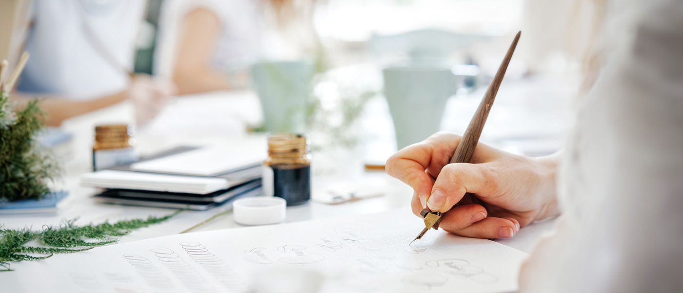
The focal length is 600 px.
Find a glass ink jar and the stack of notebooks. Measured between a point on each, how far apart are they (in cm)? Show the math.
Glass ink jar: at (288, 169), depth ~ 57.0 cm
Stack of notebooks: at (180, 179), depth ~ 56.9 cm
Gap across the image ~ 10.2 cm
Depth gap = 57.0 - 56.9 = 0.1 cm
Total distance = sqrt(gap across the image**2 + depth gap**2) = sqrt(10.2**2 + 0.1**2) = 10.2 cm
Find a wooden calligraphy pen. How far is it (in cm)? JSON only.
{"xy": [472, 136], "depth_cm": 46.6}
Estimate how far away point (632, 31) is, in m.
0.300
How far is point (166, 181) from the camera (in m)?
0.564
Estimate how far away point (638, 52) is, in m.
0.298
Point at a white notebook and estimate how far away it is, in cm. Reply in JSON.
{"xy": [153, 182], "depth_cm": 56.6}
